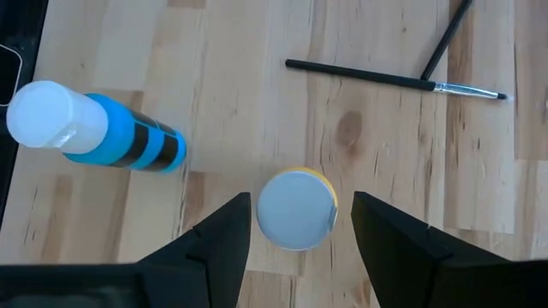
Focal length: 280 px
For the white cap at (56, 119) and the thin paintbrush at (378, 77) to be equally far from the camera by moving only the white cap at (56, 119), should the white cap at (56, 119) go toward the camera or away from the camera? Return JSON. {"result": "away from the camera"}
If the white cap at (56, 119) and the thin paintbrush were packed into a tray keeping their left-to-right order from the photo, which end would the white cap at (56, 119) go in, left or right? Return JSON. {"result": "left"}
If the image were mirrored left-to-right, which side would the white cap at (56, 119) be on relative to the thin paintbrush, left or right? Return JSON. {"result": "right"}
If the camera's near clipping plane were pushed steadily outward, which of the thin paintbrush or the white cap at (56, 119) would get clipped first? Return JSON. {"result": "the white cap"}
